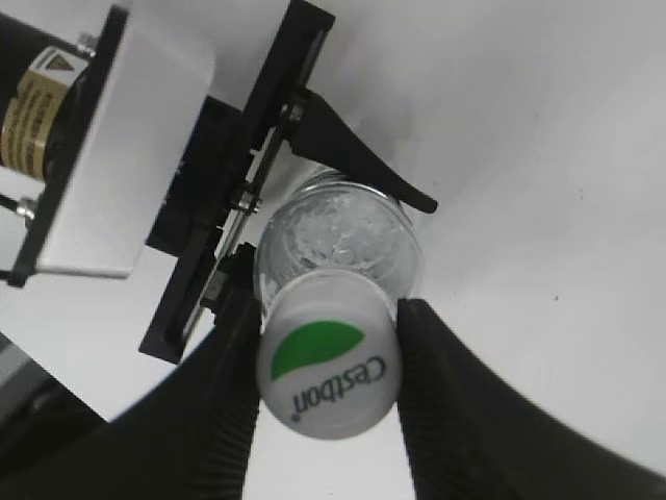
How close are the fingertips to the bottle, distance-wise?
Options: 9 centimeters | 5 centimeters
5 centimeters

